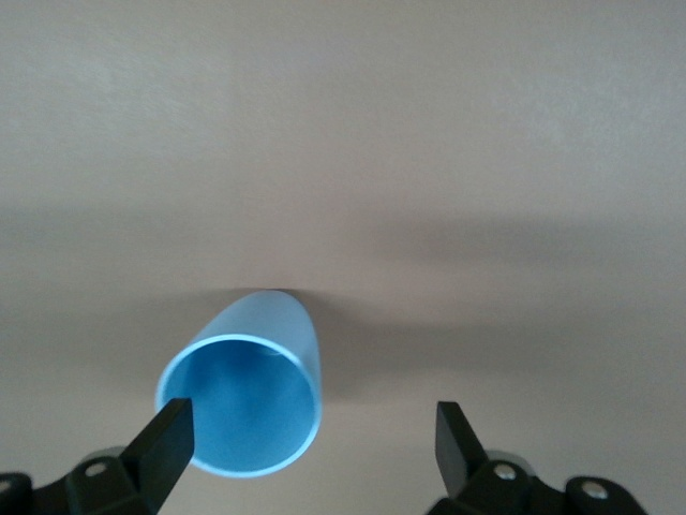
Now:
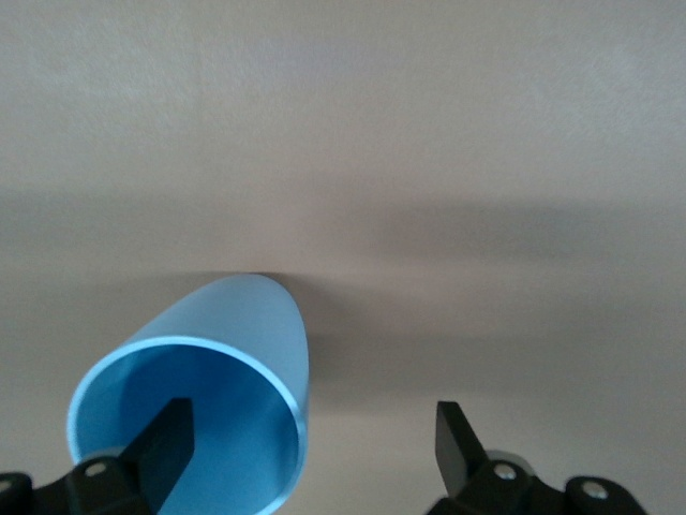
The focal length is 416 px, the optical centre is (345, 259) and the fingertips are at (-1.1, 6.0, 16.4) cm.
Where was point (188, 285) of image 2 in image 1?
[218, 298]
